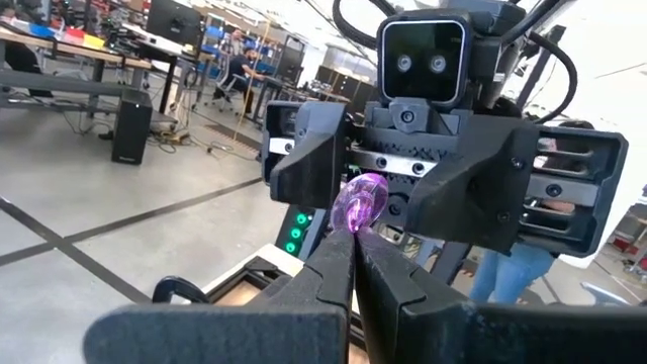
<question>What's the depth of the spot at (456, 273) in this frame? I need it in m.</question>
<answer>0.59 meters.</answer>
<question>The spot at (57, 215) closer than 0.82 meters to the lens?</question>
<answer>No.</answer>
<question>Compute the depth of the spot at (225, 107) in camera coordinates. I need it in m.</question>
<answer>6.00 meters.</answer>
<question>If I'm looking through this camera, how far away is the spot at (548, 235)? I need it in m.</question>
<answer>0.16 meters.</answer>
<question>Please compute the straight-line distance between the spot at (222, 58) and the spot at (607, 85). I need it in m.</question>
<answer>5.06 meters.</answer>
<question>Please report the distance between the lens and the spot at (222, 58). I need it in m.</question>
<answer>5.13 meters.</answer>
